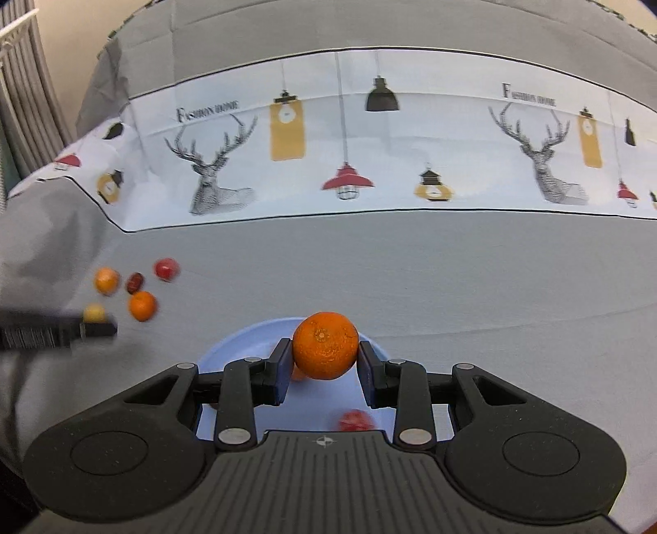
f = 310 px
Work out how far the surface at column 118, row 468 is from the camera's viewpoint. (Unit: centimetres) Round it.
4 centimetres
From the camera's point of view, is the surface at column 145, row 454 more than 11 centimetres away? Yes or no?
no
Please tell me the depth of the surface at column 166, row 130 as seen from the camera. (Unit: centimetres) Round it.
51 centimetres
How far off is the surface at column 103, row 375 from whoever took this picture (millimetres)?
281 millimetres
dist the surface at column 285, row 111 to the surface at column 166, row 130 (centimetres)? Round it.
25 centimetres
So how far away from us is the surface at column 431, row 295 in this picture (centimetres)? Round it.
32 centimetres
